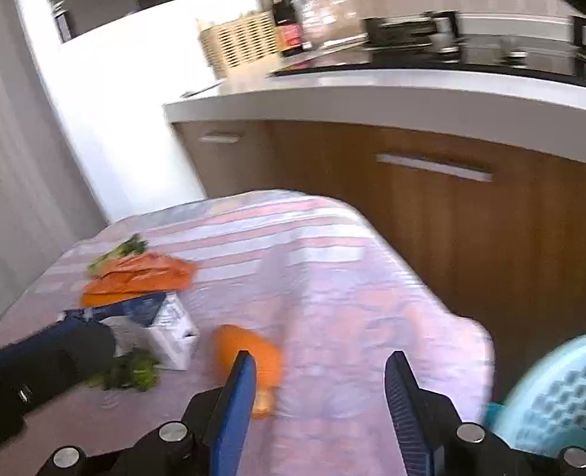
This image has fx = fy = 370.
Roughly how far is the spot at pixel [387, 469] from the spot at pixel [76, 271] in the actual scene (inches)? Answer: 18.0in
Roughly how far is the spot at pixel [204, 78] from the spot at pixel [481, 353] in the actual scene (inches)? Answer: 35.2in
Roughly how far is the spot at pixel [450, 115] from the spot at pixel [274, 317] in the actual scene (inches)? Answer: 10.1in
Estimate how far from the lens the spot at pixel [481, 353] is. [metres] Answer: 0.253m
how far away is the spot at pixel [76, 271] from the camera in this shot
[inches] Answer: 17.6in
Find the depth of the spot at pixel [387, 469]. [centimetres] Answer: 17.3cm
